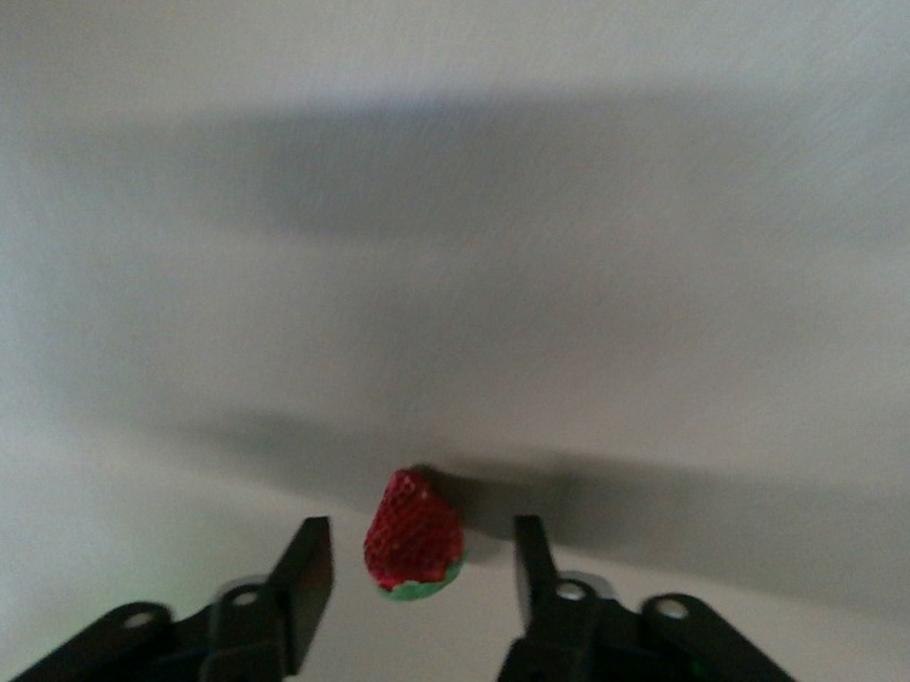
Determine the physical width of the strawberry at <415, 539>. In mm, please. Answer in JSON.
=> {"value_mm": 29}
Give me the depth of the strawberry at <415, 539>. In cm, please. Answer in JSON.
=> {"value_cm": 16.0}
